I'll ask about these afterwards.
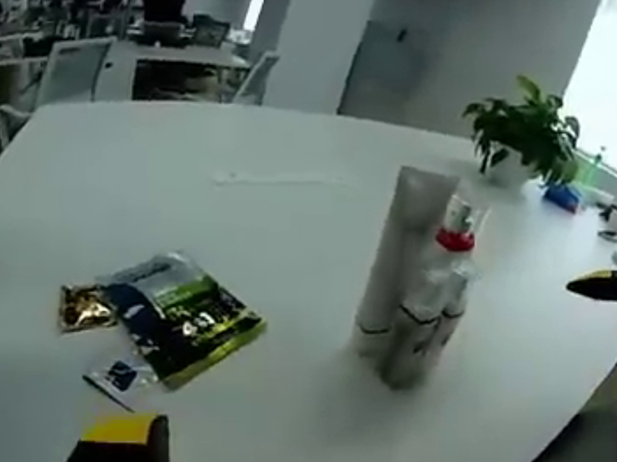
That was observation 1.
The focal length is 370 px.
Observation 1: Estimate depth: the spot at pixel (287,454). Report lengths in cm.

24.1

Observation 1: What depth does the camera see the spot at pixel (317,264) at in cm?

46.8

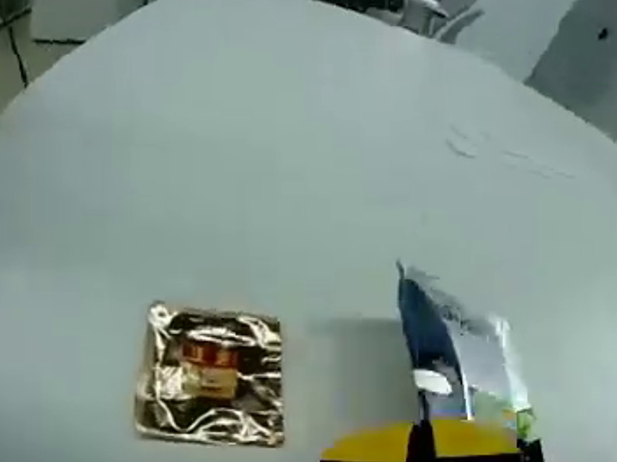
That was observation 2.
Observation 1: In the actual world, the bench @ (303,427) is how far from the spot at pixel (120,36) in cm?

375.4

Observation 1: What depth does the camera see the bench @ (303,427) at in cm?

26.4

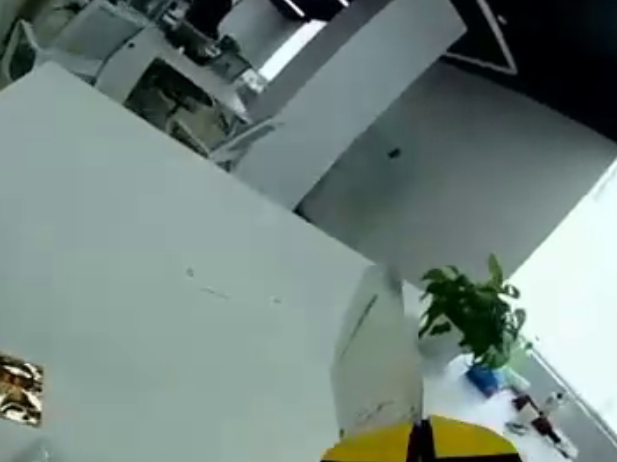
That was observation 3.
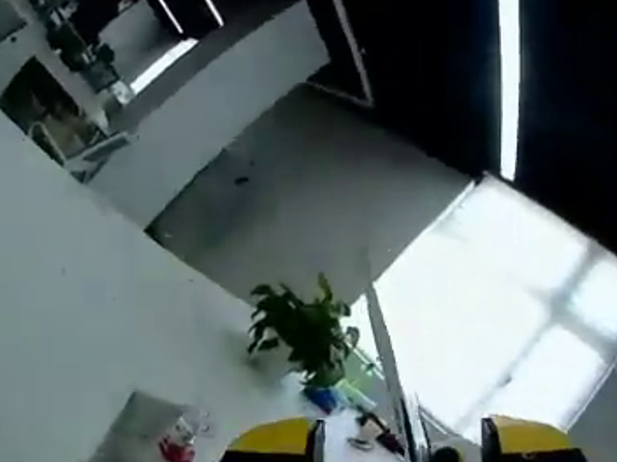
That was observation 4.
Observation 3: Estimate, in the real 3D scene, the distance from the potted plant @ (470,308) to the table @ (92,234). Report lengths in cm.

98.7

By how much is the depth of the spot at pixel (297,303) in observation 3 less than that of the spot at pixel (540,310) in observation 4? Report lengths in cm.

140.0

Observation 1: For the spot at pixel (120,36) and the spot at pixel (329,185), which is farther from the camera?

spot at pixel (120,36)

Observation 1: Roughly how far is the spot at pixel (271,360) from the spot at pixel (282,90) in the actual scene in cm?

300.2

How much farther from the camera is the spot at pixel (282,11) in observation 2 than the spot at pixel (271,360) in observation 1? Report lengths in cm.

29.6

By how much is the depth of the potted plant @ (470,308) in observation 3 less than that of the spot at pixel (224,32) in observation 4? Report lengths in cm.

200.5

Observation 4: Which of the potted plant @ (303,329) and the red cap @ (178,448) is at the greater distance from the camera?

potted plant

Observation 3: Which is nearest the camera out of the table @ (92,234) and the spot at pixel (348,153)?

table @ (92,234)

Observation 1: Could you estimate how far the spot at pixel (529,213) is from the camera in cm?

88.6

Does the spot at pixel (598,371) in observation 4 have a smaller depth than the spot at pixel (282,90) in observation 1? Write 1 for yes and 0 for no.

1

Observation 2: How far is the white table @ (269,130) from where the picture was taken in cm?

30.3

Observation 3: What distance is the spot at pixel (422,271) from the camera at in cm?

296.2

